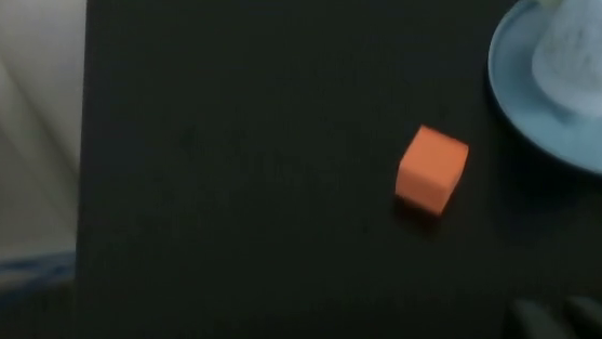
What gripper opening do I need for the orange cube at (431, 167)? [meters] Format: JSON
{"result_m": 0.038}
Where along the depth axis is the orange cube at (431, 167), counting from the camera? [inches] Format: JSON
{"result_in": 16.6}
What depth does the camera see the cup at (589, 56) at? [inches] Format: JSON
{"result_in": 15.5}
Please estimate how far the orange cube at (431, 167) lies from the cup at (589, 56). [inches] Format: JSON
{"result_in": 4.4}
